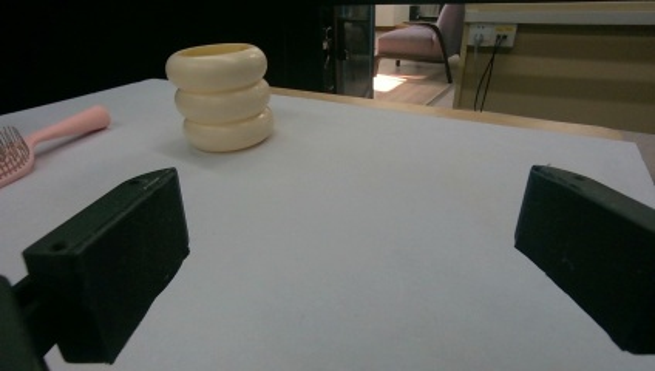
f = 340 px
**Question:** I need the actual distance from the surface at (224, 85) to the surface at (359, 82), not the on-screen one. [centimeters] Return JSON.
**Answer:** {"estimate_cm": 172.0}

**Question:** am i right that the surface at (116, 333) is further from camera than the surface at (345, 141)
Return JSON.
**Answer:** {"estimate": false}

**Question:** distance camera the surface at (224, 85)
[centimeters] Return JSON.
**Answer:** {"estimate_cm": 32.6}

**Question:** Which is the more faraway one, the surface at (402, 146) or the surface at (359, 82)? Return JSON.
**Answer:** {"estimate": "surface at (359, 82)"}

